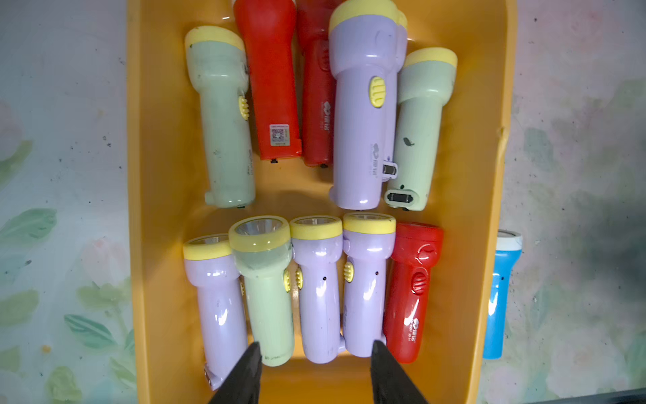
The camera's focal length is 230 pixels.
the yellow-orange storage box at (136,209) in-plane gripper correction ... 0.11 metres left; 0.03 metres up
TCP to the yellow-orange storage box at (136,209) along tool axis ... 0.06 metres
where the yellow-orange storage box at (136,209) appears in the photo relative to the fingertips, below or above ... above
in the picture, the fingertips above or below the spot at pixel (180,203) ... below
